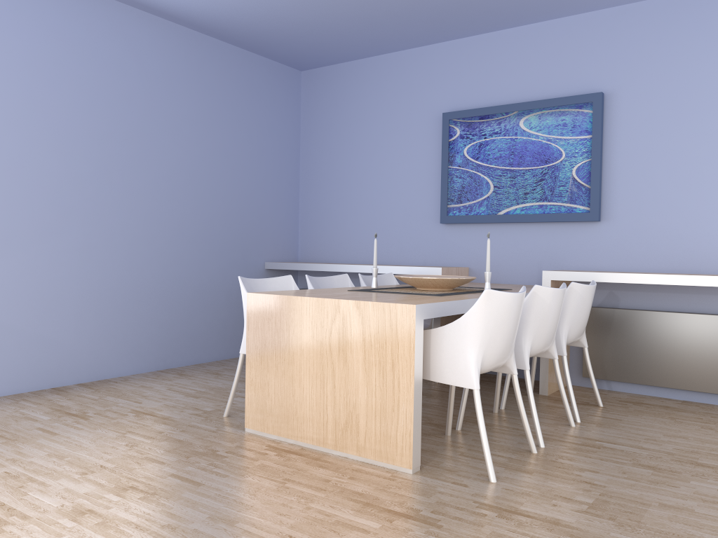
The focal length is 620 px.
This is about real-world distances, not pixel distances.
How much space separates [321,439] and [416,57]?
3.59 meters

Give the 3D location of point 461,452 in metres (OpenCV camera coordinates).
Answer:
(0.48, 0.87, 2.93)

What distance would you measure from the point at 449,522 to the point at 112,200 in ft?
11.1

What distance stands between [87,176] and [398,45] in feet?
8.86

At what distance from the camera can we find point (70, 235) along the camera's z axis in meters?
4.19

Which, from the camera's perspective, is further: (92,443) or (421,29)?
(421,29)

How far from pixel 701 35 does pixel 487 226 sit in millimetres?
1908

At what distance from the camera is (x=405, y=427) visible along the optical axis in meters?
2.64

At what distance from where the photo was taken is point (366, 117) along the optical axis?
5.60m

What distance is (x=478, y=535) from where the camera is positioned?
2.06 meters

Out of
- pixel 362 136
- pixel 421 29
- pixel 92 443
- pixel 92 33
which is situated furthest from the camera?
pixel 362 136

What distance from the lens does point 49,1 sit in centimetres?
403

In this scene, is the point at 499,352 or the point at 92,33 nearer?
the point at 499,352

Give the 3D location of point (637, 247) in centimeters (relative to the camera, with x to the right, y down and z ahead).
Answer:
(191, -15, 428)

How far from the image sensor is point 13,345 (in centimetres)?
391

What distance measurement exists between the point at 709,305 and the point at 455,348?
2.30 metres

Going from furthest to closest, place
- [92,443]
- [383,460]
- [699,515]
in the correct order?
[92,443]
[383,460]
[699,515]

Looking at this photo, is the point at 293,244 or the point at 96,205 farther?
the point at 293,244

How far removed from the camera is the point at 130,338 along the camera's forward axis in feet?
15.0

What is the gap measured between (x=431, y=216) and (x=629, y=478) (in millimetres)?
2960

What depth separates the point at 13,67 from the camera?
386cm

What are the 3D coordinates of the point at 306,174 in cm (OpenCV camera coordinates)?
(-51, -92, 602)

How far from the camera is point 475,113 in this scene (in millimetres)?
4898
